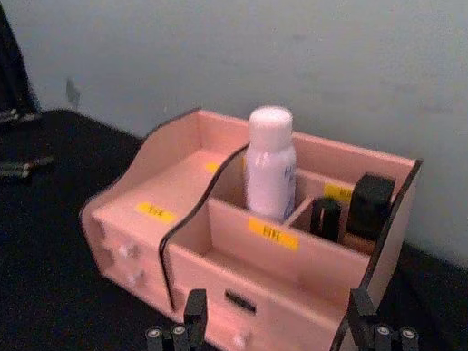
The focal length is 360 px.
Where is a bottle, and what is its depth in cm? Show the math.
Pixel: (270, 154)
Opposite edges: (270, 106), (270, 219)
Span in the image = 219 - 106 = 113 px
Actual span: about 9.9 cm
Depth = focal length * actual span / span in the image = 360 * 9.9 / 113 = 31.5 cm
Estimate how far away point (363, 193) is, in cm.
27.1
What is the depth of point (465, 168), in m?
0.37
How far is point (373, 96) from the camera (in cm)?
39.5
